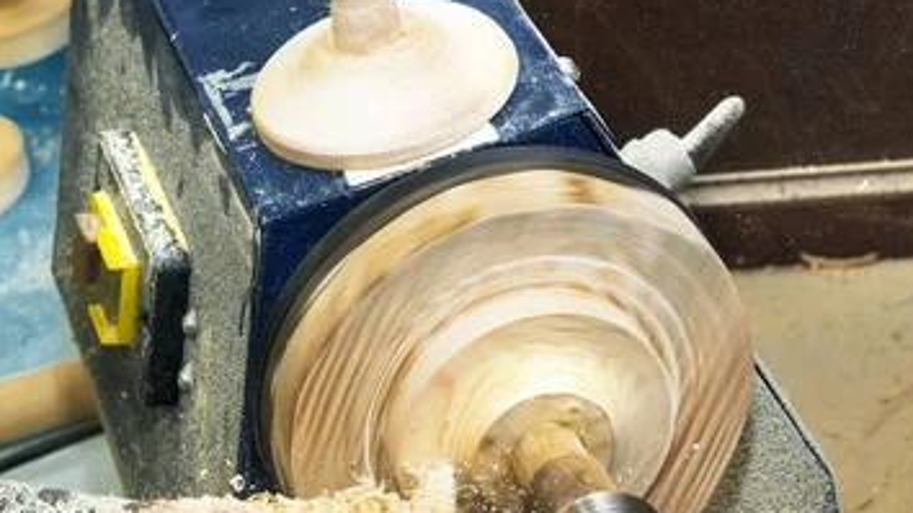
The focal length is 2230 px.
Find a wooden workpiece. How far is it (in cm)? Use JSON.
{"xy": [517, 344], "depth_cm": 92.4}
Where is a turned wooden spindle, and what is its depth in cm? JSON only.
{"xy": [375, 58], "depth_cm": 94.2}
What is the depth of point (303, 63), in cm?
95.8
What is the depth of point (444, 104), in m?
0.931
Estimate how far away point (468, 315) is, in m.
0.914
